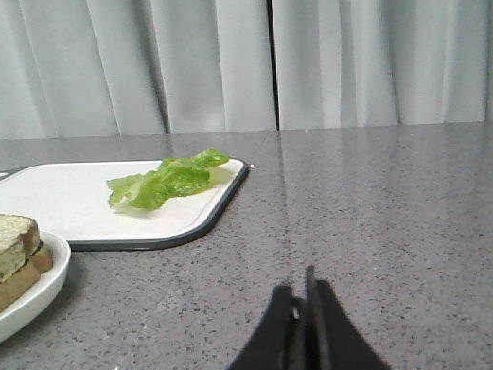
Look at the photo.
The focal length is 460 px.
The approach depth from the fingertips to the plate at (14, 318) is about 5 in.
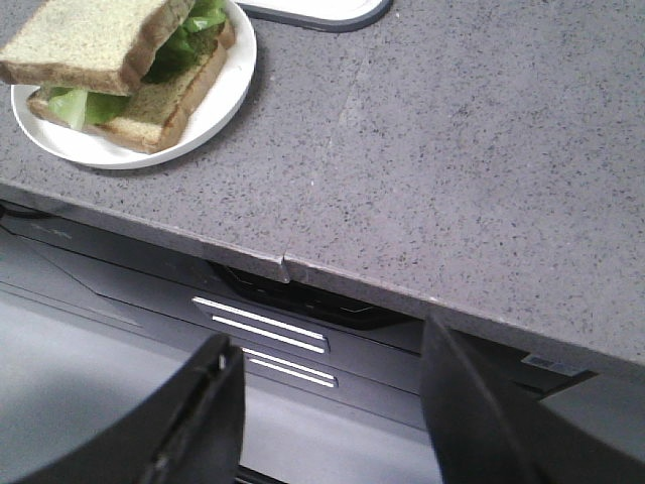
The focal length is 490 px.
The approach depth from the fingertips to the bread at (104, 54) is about 9 in.
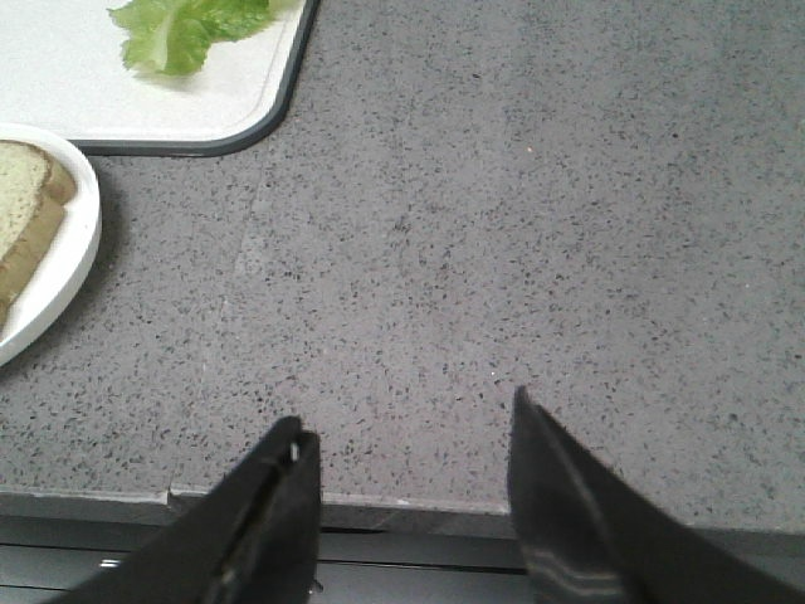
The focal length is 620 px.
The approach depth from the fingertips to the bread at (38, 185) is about 9 in.
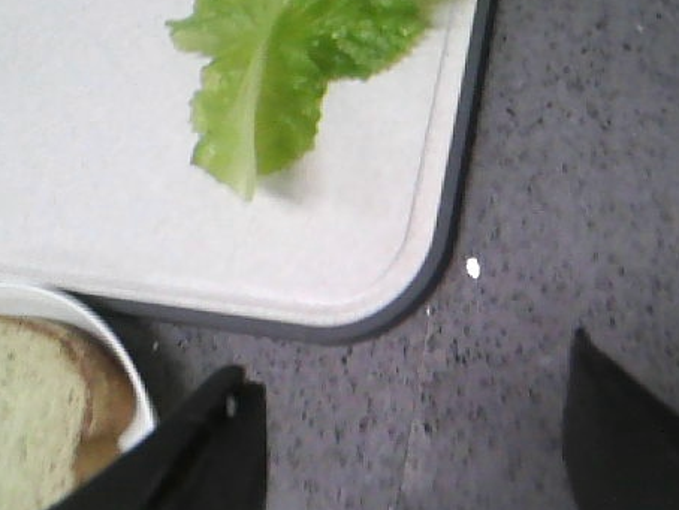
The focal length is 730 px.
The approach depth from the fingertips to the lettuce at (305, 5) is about 8 in.
